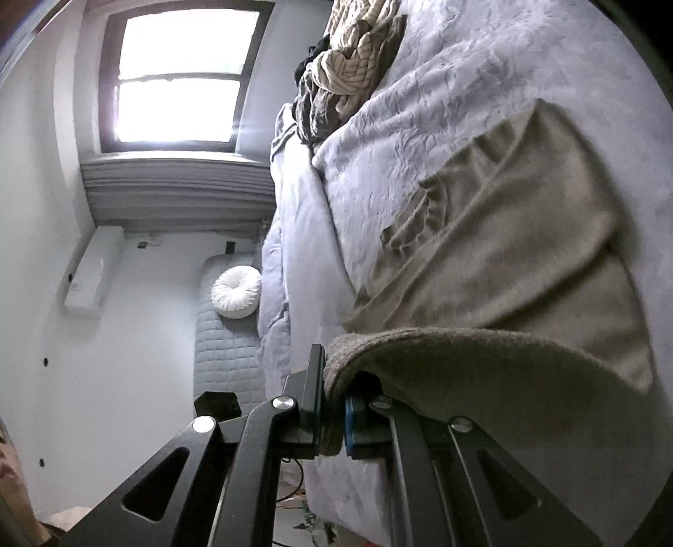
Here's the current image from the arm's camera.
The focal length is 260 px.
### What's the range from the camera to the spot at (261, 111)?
4.8 feet

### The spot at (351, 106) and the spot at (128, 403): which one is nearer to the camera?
the spot at (351, 106)

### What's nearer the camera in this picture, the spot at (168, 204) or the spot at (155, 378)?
the spot at (155, 378)

